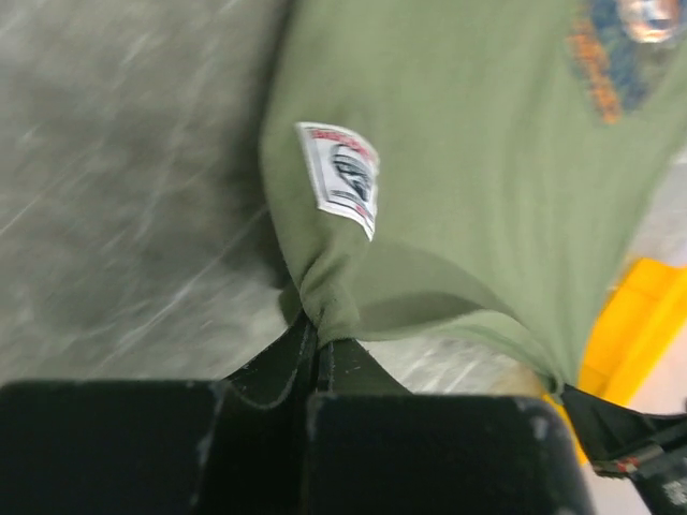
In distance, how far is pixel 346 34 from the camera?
17.8 centimetres

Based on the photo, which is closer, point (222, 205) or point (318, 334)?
point (318, 334)

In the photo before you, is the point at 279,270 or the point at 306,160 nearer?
the point at 306,160

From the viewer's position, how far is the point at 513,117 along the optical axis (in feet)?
0.88

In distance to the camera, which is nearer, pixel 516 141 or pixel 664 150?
pixel 516 141

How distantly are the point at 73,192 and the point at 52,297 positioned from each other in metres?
0.04

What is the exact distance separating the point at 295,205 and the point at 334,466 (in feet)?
0.47

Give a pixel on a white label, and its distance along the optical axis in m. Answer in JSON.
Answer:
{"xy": [340, 177], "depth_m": 0.182}

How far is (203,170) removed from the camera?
0.17m

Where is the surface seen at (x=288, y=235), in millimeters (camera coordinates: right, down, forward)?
(-21, -10, 168)

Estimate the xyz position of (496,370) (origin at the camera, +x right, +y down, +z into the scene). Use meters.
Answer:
(0.166, 0.118, 0.449)

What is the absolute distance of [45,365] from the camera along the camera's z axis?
0.16m

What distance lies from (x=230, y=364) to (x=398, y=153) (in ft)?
0.46

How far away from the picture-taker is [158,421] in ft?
0.10

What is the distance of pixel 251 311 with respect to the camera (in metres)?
0.21

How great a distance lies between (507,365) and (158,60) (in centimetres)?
44.1

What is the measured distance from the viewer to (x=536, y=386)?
0.56 meters

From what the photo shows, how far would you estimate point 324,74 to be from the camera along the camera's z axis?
176 millimetres
